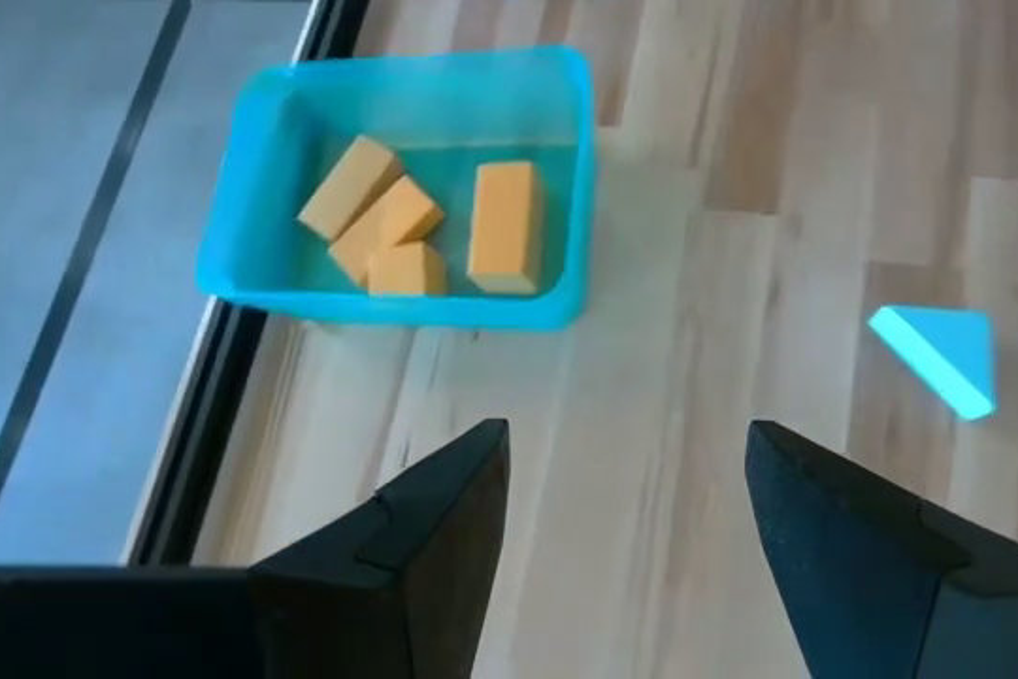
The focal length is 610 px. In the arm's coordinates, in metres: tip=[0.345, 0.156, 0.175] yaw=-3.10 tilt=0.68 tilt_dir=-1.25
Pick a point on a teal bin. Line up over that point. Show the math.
Teal bin: pixel (462, 110)
Spot straight below the gripper: (696, 500)
Gap right in the image: about -0.112 m
Gap up in the image: about 0.207 m
Image right, in the arm's axes = (cos(yaw), sin(yaw)) = (cos(-3.10), sin(-3.10)) = (-0.999, -0.042)
Image up, in the arm's axes = (-sin(yaw), cos(yaw)) = (0.042, -0.999)
Move = gap right * image right + gap up * image up = -0.112 * (-0.999, -0.042) + 0.207 * (0.042, -0.999) = (0.121, -0.202) m
Goal = tip + move = (0.345, 0.156) + (0.121, -0.202) = (0.466, -0.046) m
Distance to move = sqrt(0.121^2 + (-0.202)^2) = 0.235 m
Lined up before the move (within 0.02 m)? 0.235 >= 0.02, so no
